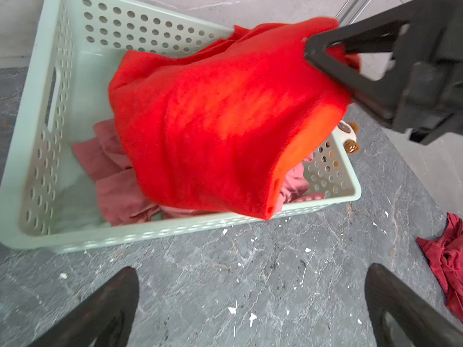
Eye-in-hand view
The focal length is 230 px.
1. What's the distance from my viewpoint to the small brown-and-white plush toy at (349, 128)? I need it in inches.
17.5 in
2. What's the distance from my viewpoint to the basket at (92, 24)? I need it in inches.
11.0 in
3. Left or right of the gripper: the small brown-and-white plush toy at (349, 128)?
right
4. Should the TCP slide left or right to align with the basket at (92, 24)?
left
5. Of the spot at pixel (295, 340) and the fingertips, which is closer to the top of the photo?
the fingertips
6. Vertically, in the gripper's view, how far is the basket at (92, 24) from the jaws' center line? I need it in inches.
3.5 in up
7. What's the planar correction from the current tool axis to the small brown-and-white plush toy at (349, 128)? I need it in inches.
7.4 in right and 3.0 in down
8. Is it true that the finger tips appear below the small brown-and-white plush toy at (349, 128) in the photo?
yes
